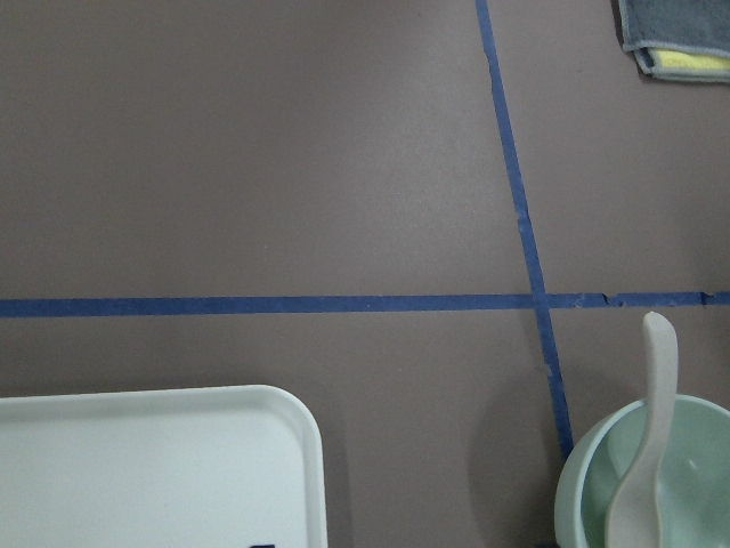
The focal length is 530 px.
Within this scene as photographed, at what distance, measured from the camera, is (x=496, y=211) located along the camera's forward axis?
357 millimetres

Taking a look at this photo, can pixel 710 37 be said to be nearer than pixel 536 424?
No

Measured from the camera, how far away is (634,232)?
1.231 feet

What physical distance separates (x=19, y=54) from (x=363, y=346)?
0.27m

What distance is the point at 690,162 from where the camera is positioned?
40.8 cm

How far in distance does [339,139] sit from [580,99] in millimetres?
194

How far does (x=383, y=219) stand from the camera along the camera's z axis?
1.106 feet

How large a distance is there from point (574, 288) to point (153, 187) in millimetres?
272

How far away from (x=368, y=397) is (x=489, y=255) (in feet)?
0.40

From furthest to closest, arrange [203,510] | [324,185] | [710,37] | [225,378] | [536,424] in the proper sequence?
1. [710,37]
2. [324,185]
3. [536,424]
4. [225,378]
5. [203,510]

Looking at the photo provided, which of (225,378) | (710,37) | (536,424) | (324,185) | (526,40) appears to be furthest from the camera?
(710,37)

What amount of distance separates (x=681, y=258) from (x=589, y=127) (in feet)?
0.38

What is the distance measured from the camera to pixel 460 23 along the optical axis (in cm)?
40.4

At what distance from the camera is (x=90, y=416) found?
266 mm

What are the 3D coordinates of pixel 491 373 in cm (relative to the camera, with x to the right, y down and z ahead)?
(7.5, 5.8, 31.9)

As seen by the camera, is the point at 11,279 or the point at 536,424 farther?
the point at 536,424

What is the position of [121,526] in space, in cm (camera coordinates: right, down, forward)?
(-11.8, 12.0, 25.5)

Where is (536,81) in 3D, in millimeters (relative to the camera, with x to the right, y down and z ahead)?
(129, -148, 401)

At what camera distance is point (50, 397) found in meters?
0.26

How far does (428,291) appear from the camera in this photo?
32.8 cm

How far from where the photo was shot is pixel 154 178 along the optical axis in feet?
1.03

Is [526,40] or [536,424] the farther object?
[526,40]

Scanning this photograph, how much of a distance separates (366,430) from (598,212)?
22.4 centimetres
